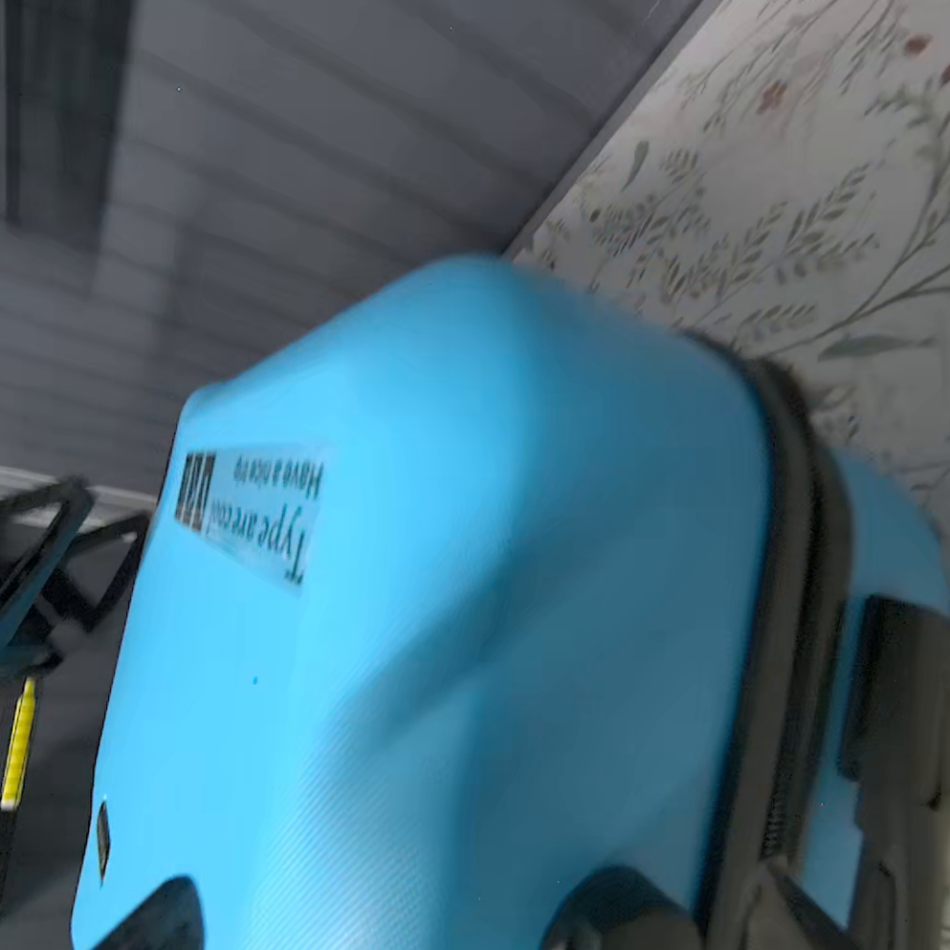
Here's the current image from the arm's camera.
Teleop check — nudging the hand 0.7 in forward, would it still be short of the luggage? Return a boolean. true
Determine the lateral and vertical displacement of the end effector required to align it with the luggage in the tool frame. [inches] right by 0.5 / up by 0.5
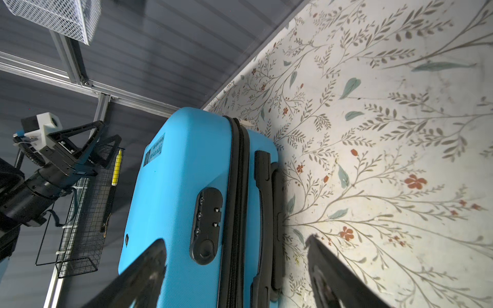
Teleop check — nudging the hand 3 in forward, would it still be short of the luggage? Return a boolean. true
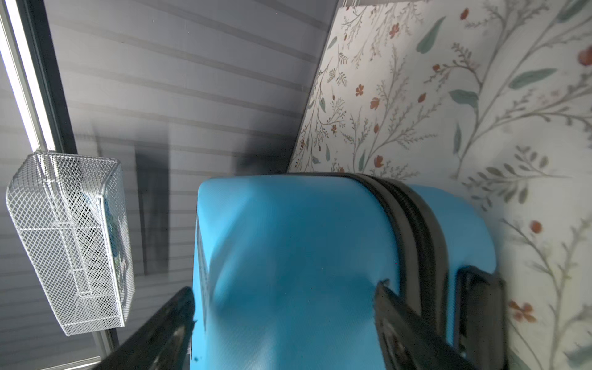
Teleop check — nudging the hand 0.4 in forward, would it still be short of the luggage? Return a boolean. true
